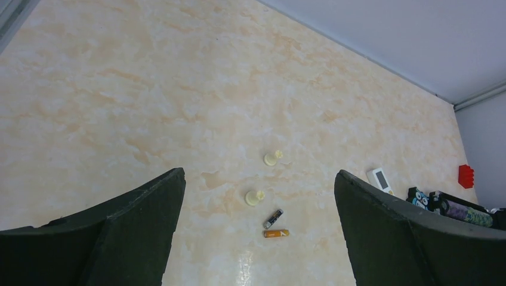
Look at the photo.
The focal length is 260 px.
Should the hand be moved left or right to match up with the battery at (278, 213)? Right.
Camera distance of the battery at (278, 213)? A rough figure will do. 44 cm.
